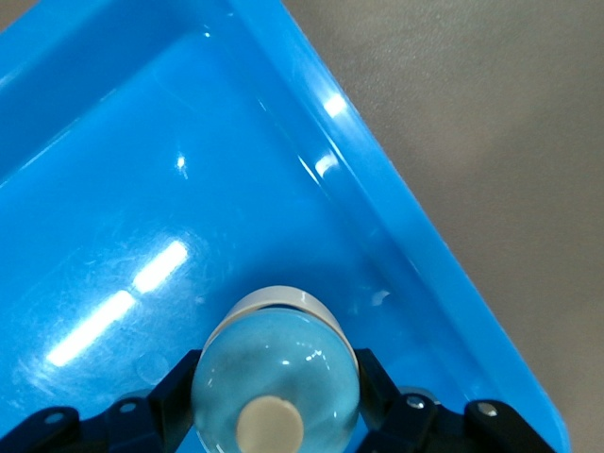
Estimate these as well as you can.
the depth at the spot at x=155, y=79? A rough figure will do. Write numbers in words.
Answer: Fifteen centimetres.
Of the blue bell at pixel x=274, y=376 and the spot at x=253, y=189, which is a longer way from the camera?
Answer: The spot at x=253, y=189.
Please report the distance between the lens and the spot at x=261, y=192. A rough figure will do. Write numbers in words.
Answer: Sixteen centimetres.
Find the distance between the spot at x=182, y=79 and the camera. A rough figure will do. Write numbers in words.
Answer: Fifteen centimetres.
Estimate depth: the spot at x=410, y=95. A rough figure will do. Write numbers in words.
Answer: Sixteen centimetres.
How far is the spot at x=171, y=245 from me, looking through this camera? A rough figure will do. Write numbers in words.
Answer: Sixteen centimetres.
